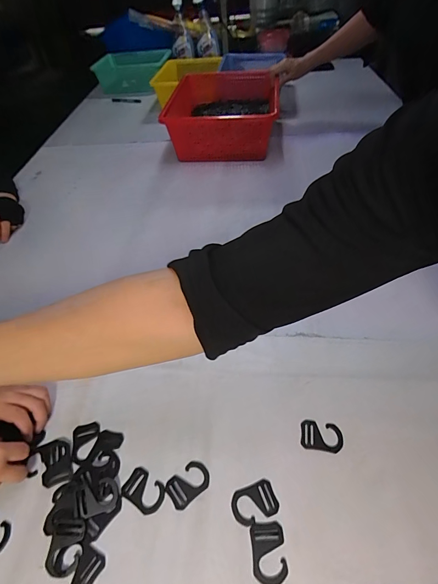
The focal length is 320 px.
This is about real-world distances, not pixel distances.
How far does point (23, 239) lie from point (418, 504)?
2.703 feet

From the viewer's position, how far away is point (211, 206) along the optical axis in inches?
31.10

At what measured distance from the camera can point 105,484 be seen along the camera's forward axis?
0.38m

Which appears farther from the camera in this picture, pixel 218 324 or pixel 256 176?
pixel 256 176

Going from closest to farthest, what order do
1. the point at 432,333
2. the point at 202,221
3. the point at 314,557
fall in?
the point at 314,557, the point at 432,333, the point at 202,221

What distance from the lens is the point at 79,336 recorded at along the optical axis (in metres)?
0.26

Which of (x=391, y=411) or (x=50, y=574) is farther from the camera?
(x=391, y=411)

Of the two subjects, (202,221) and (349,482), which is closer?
(349,482)

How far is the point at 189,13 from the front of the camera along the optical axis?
4.697 feet

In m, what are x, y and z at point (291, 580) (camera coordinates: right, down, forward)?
(0.070, 0.282, 0.317)

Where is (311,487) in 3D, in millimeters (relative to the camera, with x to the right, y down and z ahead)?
(105, 222, 370)

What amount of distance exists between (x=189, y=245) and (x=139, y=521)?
1.770 feet

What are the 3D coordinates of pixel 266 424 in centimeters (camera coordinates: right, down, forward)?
(6.2, 17.1, 42.1)

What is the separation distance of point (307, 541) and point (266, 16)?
84.83 inches

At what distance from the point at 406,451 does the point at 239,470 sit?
0.668ft

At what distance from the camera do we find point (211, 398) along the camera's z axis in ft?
1.47

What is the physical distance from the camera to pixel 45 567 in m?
0.34

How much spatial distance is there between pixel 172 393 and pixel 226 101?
3.090 feet

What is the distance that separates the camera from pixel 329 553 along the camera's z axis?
33.1cm

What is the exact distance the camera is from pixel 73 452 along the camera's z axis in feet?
1.36

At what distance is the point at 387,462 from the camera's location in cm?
38.3

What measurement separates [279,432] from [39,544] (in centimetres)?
29.5

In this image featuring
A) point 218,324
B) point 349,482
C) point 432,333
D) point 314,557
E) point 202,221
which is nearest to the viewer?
point 218,324
